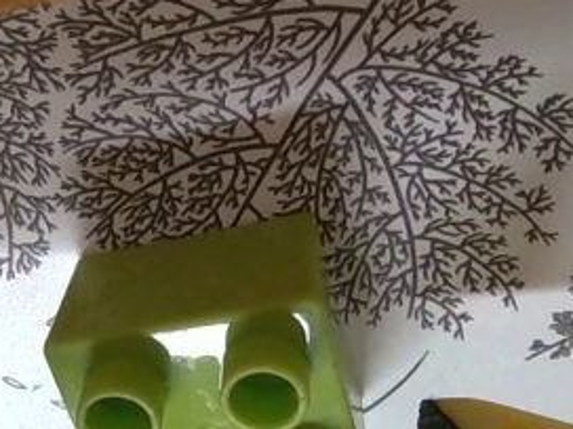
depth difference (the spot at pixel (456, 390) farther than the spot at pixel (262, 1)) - 0.027 metres
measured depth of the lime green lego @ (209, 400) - 0.095 metres
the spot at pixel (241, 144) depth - 0.100 metres
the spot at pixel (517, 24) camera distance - 0.093 metres
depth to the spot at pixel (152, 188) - 0.103 metres
